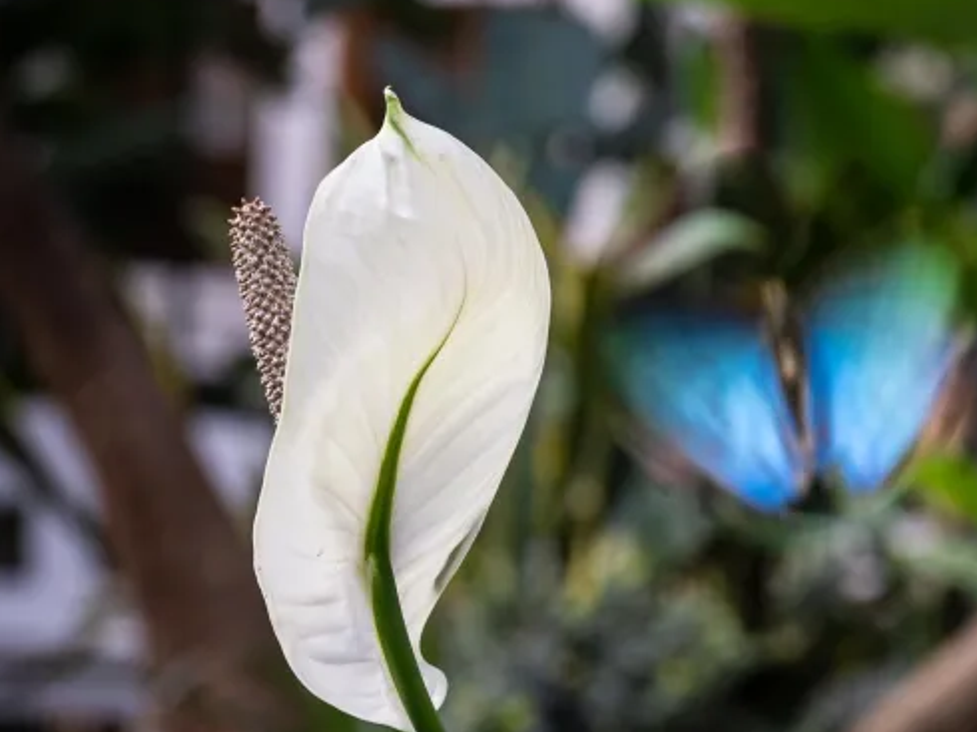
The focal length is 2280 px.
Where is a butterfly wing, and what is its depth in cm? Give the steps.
Position in the image: (880, 362)
Opposite edges: (844, 487), (912, 246)
Span in pixels = √((912 - 844)² + (487 - 246)²) = 250 px
True span ≈ 8.4 cm
Distance from the camera = focal length · true span / span in pixels = 2280 · 8.4 / 250 = 76.6 cm
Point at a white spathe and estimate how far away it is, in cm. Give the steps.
Position in the image: (355, 379)
Opposite edges: (331, 703), (445, 134)
Span in pixels = √((445 - 331)² + (703 - 134)²) = 580 px
True span ≈ 11.7 cm
Distance from the camera = focal length · true span / span in pixels = 2280 · 11.7 / 580 = 46.0 cm
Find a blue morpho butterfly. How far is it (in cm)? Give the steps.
Position in the image: (802, 379)
Opposite edges: (635, 415), (962, 344)
Span in pixels = √((962 - 635)² + (415 - 344)²) = 335 px
True span ≈ 11.3 cm
Distance from the camera = focal length · true span / span in pixels = 2280 · 11.3 / 335 = 76.9 cm
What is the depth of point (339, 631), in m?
0.47
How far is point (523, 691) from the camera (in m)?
1.05
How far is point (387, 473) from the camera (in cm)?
46.4
